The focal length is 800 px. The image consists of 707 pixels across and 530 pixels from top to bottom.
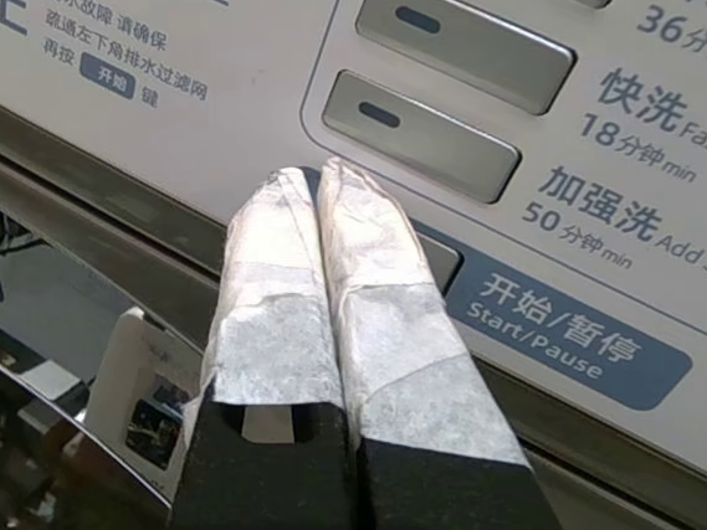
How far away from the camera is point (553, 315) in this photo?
4.80 inches

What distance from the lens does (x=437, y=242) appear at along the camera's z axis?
4.78 inches

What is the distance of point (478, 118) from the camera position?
10.8 cm

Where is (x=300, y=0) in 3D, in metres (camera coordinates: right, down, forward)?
(-0.008, -0.036, 0.107)

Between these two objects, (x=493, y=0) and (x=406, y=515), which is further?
(x=493, y=0)

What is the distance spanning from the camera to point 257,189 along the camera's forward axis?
0.418ft

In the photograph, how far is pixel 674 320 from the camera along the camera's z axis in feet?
0.380

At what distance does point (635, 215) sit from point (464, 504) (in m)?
0.052

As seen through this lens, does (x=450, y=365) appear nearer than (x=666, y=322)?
Yes

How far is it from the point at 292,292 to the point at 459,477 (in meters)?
0.031

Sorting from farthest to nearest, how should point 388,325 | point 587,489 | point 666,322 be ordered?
1. point 587,489
2. point 666,322
3. point 388,325

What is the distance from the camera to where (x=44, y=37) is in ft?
0.412

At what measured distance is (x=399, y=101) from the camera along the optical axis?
0.110m

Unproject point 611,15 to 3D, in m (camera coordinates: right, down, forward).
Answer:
(0.029, -0.029, 0.095)

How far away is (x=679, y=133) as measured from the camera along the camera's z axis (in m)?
0.100

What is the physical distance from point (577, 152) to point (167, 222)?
7.1cm

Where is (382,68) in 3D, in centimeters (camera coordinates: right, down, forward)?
(0.3, -2.7, 10.8)

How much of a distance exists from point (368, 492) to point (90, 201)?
0.310ft

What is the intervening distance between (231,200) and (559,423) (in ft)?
0.209

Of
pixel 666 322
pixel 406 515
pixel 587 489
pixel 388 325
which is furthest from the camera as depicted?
pixel 587 489

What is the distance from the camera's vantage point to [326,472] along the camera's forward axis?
0.242 feet

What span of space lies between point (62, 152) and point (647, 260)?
9.9 centimetres

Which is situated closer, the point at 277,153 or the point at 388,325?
the point at 388,325
